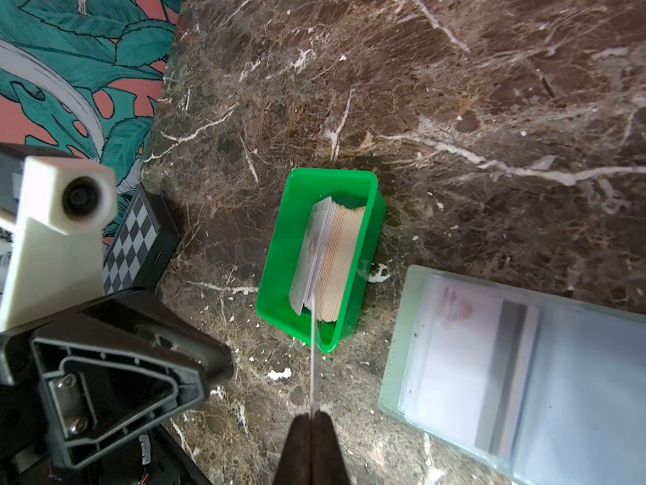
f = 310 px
**Question:** the surface at column 450, row 180 or the surface at column 287, row 358 nearer to camera
**Answer:** Should be the surface at column 450, row 180.

**Question:** is the surface at column 233, row 255 nearer to camera compared to the surface at column 137, row 304
Write 1 for yes and 0 for no.
**Answer:** 0

**Question:** Find the real distance, not the image one, between the surface at column 27, row 448 and the surface at column 109, row 362.
**Answer:** Somewhere around 5.8 cm.

**Question:** Which one is more in the foreground, the surface at column 373, row 451 or the surface at column 27, row 448?
**Answer:** The surface at column 27, row 448 is nearer.

**Question:** please estimate depth for the surface at column 109, row 362
**Answer:** Somewhere near 13.3 cm.

**Question:** Could you work out the distance between the surface at column 373, row 451 and the surface at column 137, row 304?
**Answer:** Approximately 19.7 cm.

